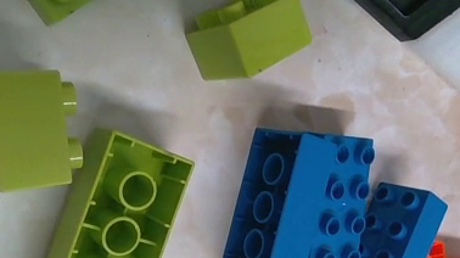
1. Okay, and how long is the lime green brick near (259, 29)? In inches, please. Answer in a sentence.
The estimated length of the lime green brick near (259, 29) is 1.7 in.
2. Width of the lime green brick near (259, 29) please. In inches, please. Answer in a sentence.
Width-wise, the lime green brick near (259, 29) comes in at 1.0 in.
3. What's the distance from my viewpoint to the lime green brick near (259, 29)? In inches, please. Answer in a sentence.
Seen from the camera, the lime green brick near (259, 29) lies at a depth of 6.4 in.
